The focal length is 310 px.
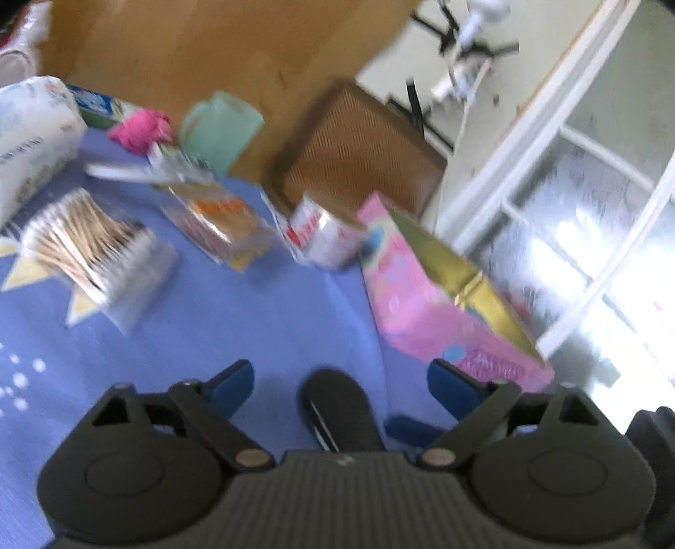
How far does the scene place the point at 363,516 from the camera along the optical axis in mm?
43

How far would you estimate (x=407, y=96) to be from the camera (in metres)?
0.51

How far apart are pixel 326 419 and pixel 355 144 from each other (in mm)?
474

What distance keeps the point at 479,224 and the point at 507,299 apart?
0.678 feet

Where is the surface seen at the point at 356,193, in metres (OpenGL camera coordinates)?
(0.022, 0.181, -0.570)

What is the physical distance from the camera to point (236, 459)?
0.194 ft

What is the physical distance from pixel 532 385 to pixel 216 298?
16.04 inches

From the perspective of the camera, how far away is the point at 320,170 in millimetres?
511

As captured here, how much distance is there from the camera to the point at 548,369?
1.286 ft

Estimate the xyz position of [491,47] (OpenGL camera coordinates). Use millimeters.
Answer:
(319, 526, -474)

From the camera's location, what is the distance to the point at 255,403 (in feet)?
0.51

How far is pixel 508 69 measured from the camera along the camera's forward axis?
527mm

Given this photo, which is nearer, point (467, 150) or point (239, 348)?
point (239, 348)

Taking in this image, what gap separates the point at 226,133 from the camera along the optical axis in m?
0.35

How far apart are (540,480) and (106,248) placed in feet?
0.65

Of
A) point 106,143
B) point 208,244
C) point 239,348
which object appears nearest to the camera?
point 239,348

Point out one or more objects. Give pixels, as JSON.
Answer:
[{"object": "white tissue pack", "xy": [30, 131]}, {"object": "tape ring", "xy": [329, 235]}]

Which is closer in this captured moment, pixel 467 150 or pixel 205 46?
pixel 205 46
